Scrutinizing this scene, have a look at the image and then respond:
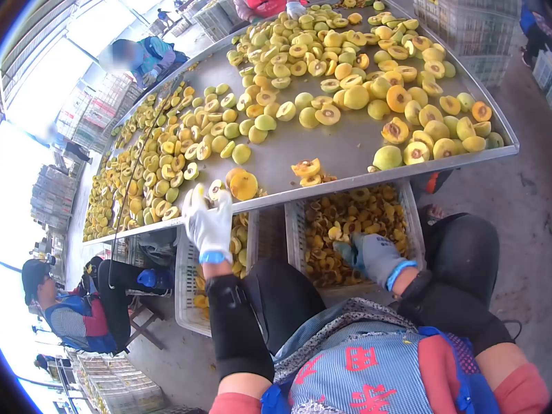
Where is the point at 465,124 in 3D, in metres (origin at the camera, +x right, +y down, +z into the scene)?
(0.384, -0.168, 0.278)

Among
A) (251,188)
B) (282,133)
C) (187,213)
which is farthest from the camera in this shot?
(282,133)

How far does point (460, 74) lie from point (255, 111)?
64.8 centimetres

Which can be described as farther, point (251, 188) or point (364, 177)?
point (251, 188)

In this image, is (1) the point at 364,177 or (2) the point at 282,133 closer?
(1) the point at 364,177

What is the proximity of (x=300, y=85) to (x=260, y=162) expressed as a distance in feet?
1.03

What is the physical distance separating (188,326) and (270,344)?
450mm

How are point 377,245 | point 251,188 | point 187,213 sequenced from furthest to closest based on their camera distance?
point 251,188, point 187,213, point 377,245

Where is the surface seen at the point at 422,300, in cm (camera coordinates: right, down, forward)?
(22.6, 14.9, 25.0)

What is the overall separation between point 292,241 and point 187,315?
559 mm

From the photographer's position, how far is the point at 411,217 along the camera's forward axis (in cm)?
47.4

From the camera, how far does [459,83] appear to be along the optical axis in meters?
0.36

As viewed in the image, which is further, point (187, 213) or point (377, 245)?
point (187, 213)

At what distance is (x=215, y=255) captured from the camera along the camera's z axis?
0.35m

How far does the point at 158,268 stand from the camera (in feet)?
3.46

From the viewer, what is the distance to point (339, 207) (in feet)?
2.17

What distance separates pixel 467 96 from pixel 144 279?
141.6 centimetres

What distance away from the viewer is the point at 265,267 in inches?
17.96

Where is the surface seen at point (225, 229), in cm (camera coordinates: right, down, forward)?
(-9.4, 4.2, 38.4)

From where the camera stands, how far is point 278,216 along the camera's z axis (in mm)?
820

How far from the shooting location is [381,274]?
0.32 m

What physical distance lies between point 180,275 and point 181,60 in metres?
1.60

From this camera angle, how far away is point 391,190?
0.62 metres
